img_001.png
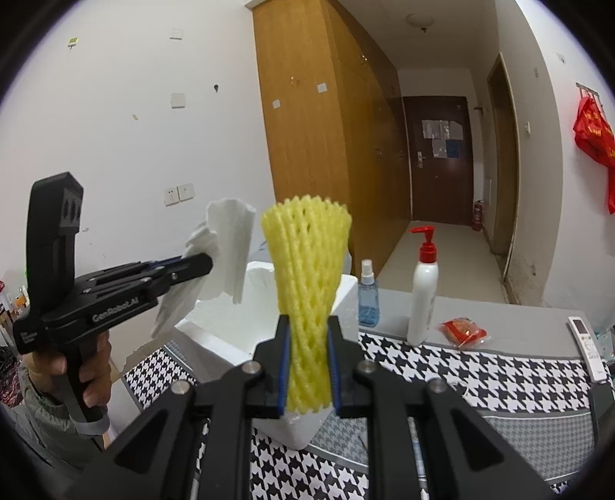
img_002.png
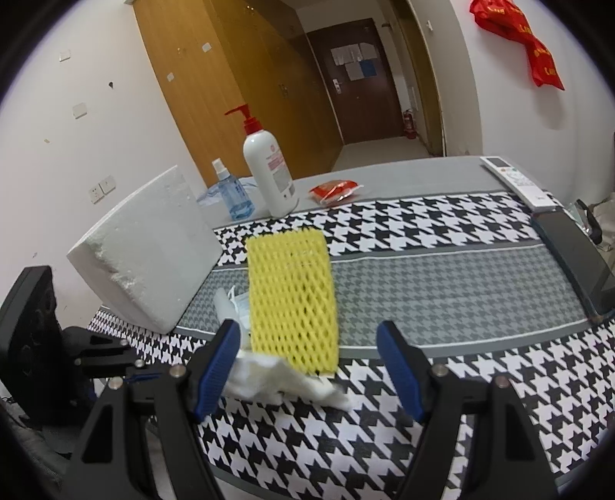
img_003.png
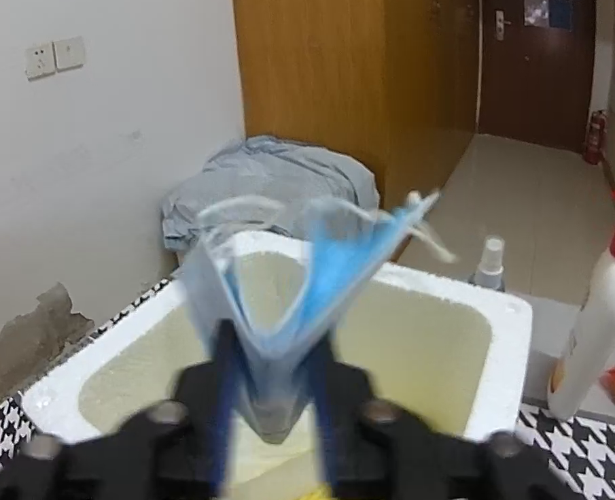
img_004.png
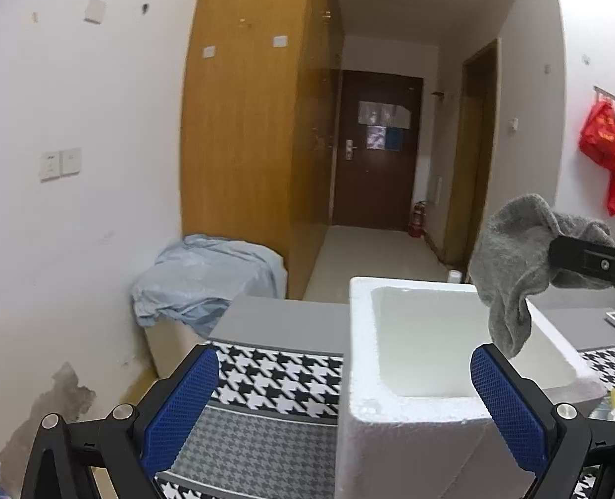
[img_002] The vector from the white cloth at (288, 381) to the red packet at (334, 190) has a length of 29.2 centimeters.
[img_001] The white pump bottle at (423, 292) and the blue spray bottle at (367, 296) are 11.6 centimeters apart.
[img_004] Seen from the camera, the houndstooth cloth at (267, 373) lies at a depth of 38.1 centimeters.
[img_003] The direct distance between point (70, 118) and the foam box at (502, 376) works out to 113.7 centimeters.
